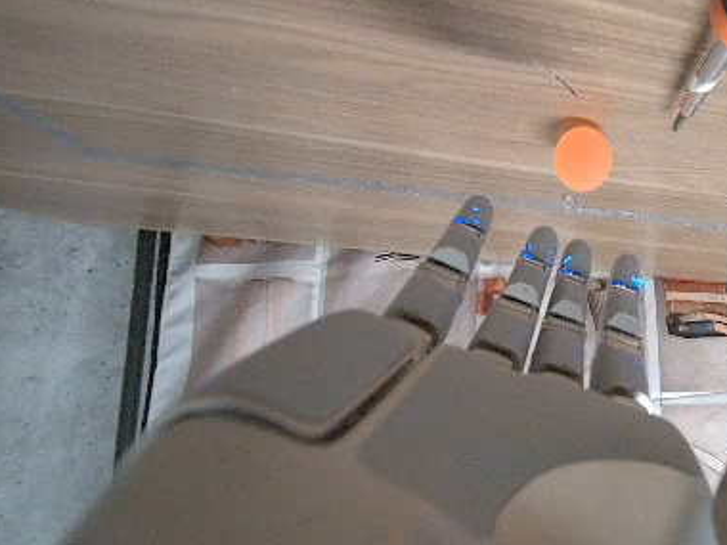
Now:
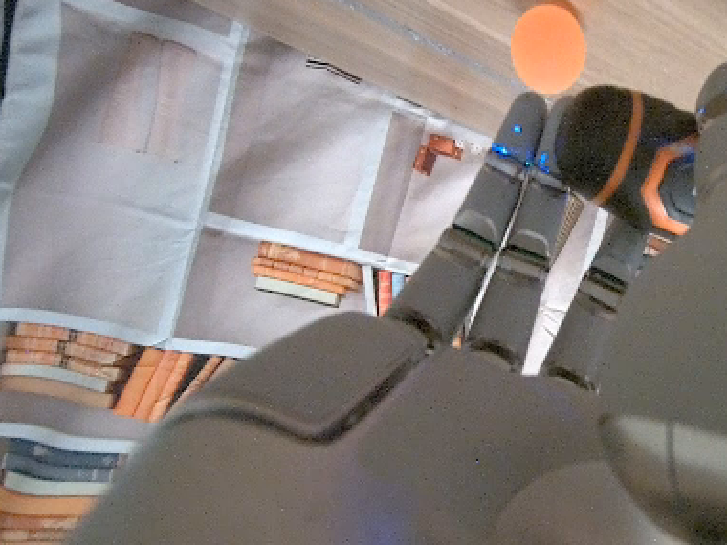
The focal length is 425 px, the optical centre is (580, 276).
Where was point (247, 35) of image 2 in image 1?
[328, 253]
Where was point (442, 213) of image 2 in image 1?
hidden
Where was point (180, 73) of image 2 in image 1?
[282, 301]
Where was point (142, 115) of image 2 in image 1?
[257, 344]
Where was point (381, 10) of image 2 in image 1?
[441, 187]
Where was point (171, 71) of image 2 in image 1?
[275, 302]
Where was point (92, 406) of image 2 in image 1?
out of view
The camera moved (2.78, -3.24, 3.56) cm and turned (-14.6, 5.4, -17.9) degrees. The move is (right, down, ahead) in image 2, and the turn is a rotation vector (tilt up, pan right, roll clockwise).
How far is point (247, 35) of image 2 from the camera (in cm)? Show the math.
Match in image 1: (328, 253)
Lens distortion: small, but non-square pixels can throw off triangulation
Depth by eye ≈ 52.3 cm
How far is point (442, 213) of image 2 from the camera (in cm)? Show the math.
Match in image 1: hidden, so can't triangulate
Depth by eye ≈ 61.9 cm
